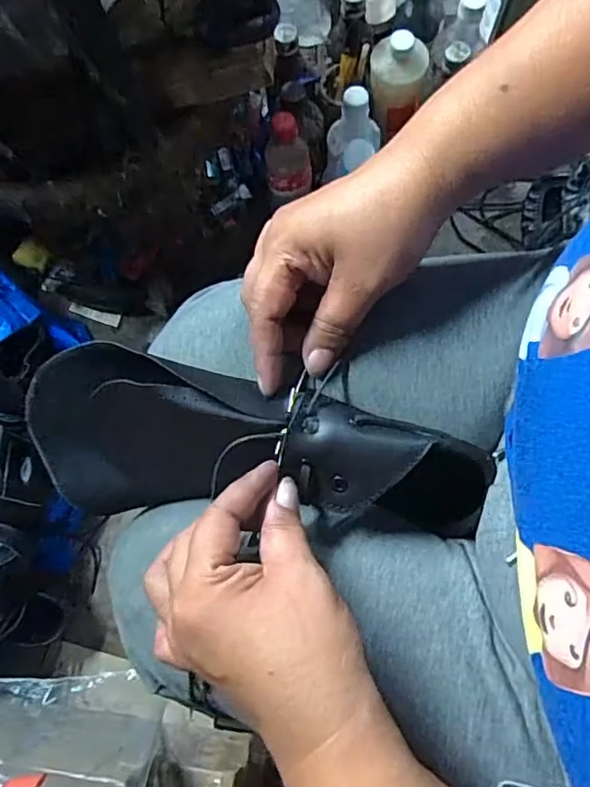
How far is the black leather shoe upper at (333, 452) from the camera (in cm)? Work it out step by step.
Edges: (26, 411), (485, 502)
Actual size ≈ 25.6 cm
Size in the image = √((485 − 26)² + (502 − 411)²) = 468 px
Focal length ≈ 560 px
Distance = focal length × actual size ÷ size in the image = 560 × 25.6 ÷ 468 = 30.6 cm
